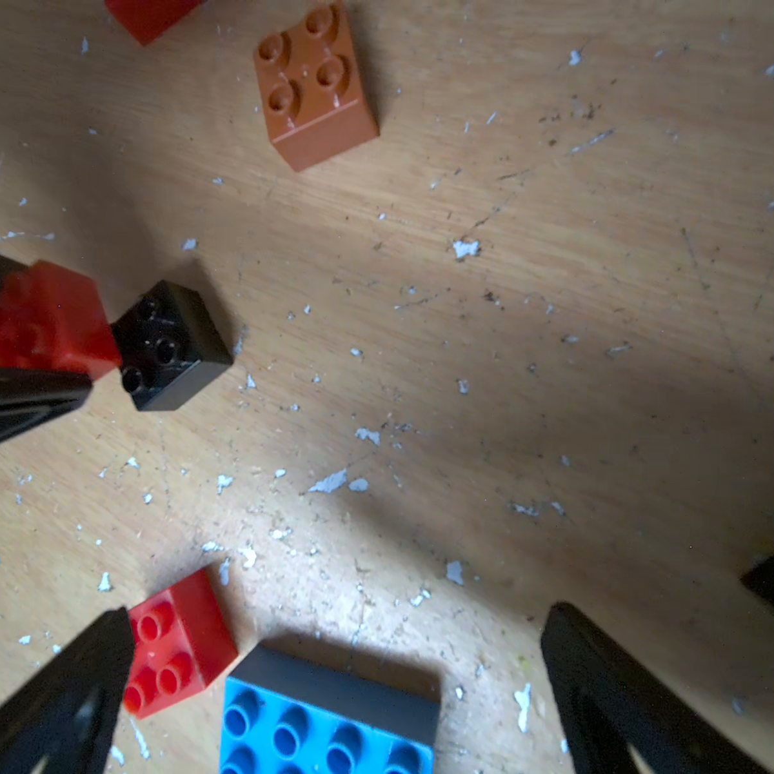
[request] Quick sanity check: is the light blue brick @ [312, 718] closer than 60 millimeters to the end effector tips? Return a boolean.
[reply] True
